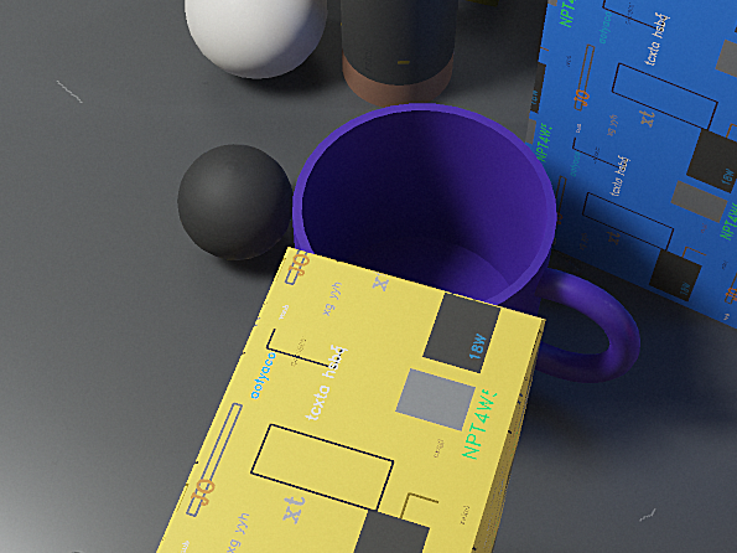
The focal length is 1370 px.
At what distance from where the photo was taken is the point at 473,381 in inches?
11.70

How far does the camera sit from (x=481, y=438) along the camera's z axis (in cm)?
29.0

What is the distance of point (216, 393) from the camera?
1.607 ft

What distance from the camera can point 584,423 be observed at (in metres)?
0.484

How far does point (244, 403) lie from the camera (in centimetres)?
29.4

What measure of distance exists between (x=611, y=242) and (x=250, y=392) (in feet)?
0.779

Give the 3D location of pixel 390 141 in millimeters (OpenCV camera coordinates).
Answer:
(8, -46, 468)

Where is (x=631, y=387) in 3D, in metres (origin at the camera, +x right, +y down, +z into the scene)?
(0.095, 0.040, 0.491)

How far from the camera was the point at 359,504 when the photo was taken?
0.282 metres

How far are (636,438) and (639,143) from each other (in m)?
0.106

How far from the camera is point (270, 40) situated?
1.731 ft

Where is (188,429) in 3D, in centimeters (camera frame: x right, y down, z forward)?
(-6.3, 5.4, 48.2)

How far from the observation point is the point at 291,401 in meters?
0.294

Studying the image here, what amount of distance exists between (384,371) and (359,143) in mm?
176

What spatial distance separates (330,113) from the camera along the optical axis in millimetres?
557
